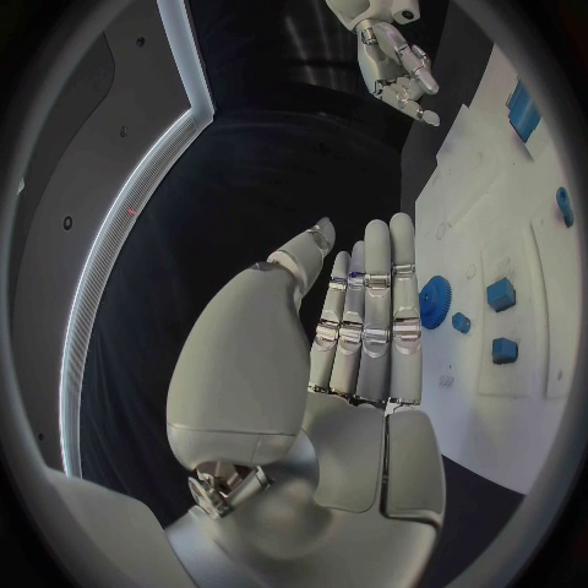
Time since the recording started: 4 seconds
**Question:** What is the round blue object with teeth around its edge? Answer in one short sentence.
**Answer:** It is a blue gear.

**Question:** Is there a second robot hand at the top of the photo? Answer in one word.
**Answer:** Yes

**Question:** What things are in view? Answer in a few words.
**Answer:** Two robot hands, blue parts, a white table, a light strip

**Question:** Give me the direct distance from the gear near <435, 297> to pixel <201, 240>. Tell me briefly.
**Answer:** That's roughly 32.8 in.

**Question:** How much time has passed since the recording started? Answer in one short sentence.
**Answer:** 4 seconds have passed since the recording started.

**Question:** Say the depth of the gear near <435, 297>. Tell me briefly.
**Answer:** Its depth is about 6.7 in.

